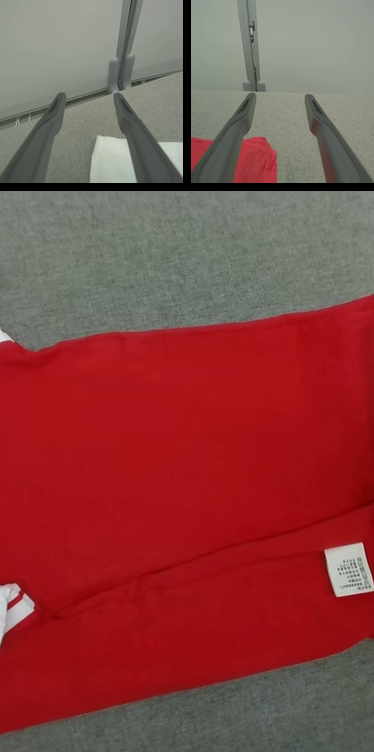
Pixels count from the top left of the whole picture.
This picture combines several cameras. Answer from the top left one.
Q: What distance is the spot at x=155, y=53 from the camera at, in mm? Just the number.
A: 495
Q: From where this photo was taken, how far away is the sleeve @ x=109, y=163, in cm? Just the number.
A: 15
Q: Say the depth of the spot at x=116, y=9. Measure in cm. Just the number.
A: 33
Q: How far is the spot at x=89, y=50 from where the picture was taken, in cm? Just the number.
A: 41
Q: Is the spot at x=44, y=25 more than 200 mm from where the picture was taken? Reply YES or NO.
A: YES.
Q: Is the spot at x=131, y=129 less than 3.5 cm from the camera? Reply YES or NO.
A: NO.
